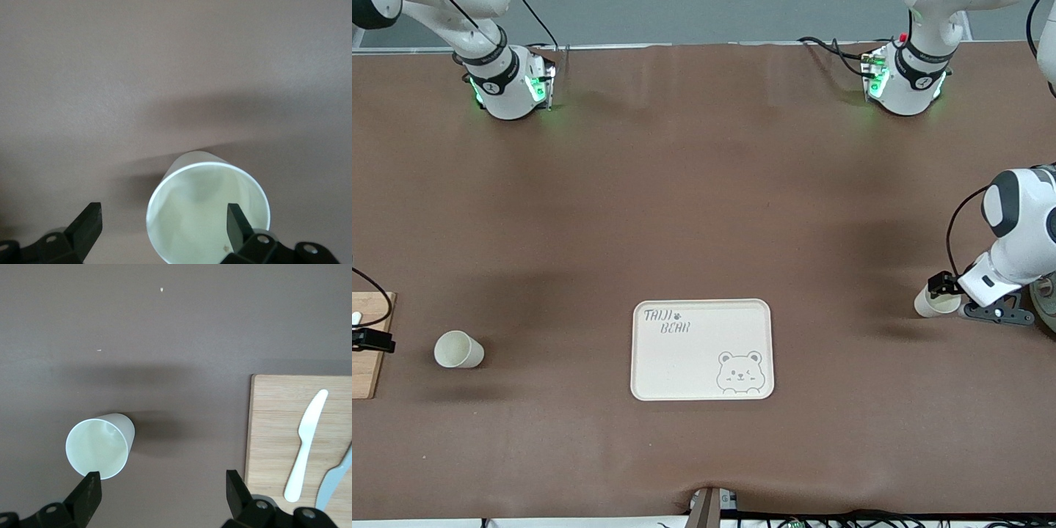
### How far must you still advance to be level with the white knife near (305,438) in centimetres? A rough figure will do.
14

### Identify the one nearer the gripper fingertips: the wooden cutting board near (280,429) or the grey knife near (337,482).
wooden cutting board

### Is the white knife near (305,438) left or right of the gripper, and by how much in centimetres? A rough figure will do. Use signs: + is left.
-20

